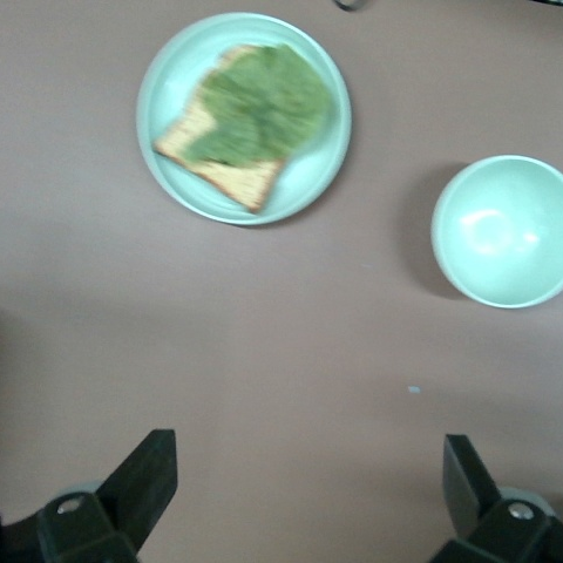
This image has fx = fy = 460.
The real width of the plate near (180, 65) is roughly 20.8 centimetres.
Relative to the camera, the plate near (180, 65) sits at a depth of 44.2 centimetres.
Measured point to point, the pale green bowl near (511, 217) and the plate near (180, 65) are 35.7 centimetres apart.
